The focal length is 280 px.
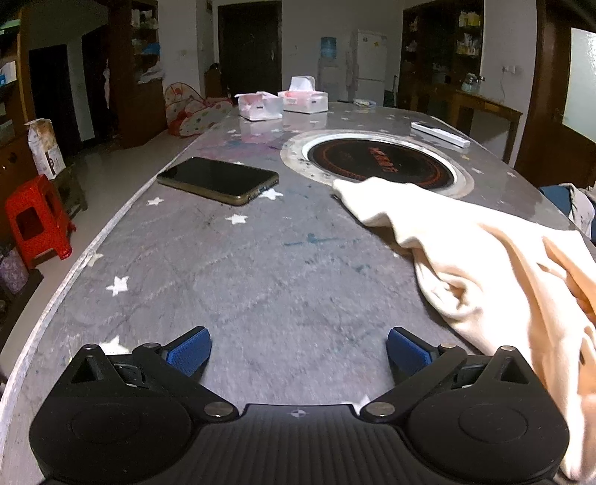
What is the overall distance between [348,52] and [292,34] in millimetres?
988

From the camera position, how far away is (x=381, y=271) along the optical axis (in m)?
0.207

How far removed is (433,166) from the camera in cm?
41.1

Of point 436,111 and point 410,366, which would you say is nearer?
point 410,366

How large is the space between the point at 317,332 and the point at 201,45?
4.490m

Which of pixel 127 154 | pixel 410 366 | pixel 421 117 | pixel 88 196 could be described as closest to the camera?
pixel 410 366

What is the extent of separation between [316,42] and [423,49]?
175.5 cm

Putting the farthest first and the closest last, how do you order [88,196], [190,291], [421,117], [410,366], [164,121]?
[164,121]
[88,196]
[421,117]
[190,291]
[410,366]

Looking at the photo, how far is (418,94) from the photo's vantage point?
2.087 metres

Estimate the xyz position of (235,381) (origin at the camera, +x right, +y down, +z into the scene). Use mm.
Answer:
(-35, 65, 139)

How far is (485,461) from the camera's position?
34mm

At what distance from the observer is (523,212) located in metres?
0.302

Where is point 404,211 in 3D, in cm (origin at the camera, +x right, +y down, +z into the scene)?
(9.0, -4.4, 22.4)

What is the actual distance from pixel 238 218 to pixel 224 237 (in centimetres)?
3.3

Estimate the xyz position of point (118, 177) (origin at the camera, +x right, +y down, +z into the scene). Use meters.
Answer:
(-1.761, -0.825, 2.173)

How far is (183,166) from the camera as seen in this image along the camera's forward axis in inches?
14.04

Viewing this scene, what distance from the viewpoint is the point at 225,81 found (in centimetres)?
381.7

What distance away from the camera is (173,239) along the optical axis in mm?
239

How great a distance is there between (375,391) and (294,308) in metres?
0.075

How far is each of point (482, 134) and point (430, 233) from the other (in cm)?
298.3

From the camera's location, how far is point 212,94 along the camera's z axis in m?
3.517

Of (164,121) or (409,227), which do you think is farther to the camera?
(164,121)

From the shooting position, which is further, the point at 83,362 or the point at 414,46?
the point at 414,46
